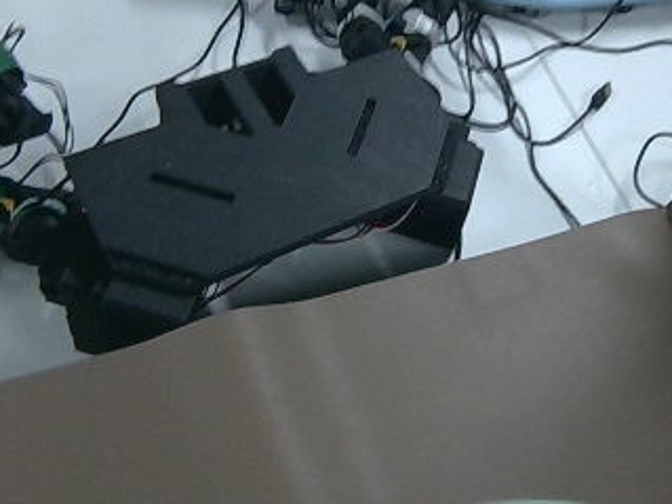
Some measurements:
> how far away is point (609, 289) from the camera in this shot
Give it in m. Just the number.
0.626
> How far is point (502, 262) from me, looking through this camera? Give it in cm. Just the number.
63.1
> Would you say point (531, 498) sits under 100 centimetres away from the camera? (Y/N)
Y
